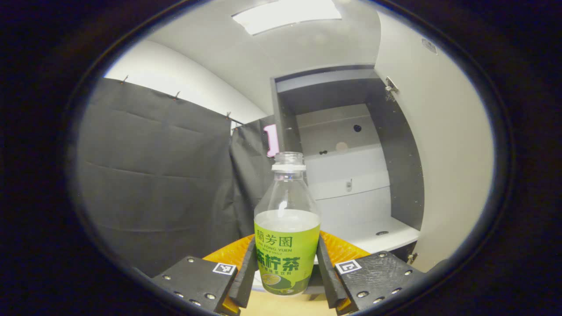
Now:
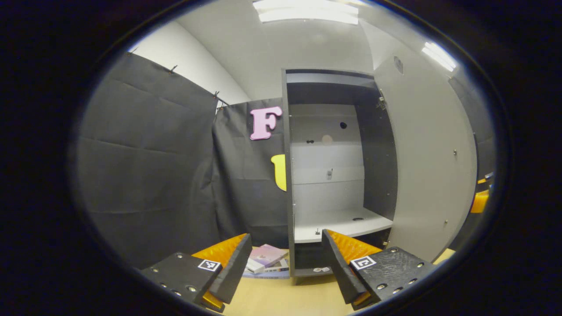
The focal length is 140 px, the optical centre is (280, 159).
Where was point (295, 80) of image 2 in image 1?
[287, 88]
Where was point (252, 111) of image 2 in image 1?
[265, 128]
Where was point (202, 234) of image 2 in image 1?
hidden
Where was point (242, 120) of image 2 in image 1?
[257, 139]
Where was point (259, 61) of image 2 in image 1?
[266, 76]
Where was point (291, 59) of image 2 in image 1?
[295, 66]
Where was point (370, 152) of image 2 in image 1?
[391, 154]
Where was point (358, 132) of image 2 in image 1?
[375, 133]
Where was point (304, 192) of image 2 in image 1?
[323, 208]
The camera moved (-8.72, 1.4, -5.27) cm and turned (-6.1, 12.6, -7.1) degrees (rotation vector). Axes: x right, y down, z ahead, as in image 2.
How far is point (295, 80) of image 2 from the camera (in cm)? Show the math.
Match in image 1: (287, 88)
Lens distortion: too large to triangulate
Depth ≈ 44.3 cm
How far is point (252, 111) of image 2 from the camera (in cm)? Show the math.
Match in image 1: (265, 128)
Lens distortion: too large to triangulate
Depth ≈ 118.6 cm
